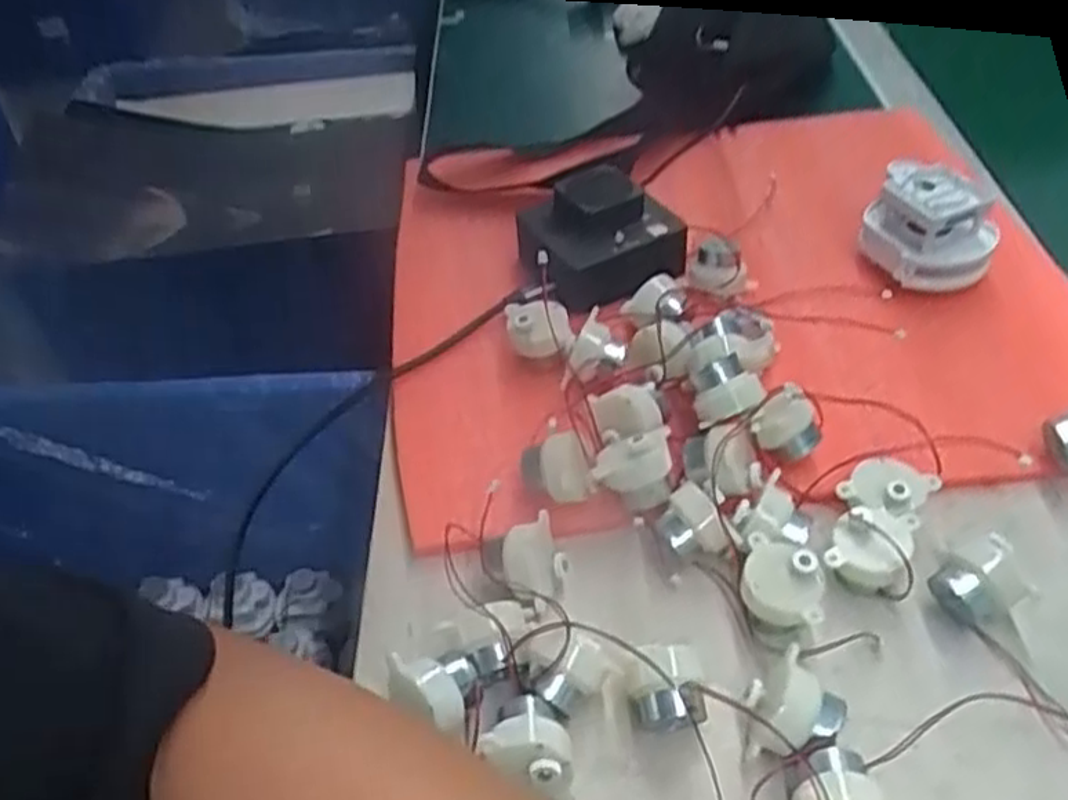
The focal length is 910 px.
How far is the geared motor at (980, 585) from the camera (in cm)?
37.0
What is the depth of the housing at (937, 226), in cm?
51.0
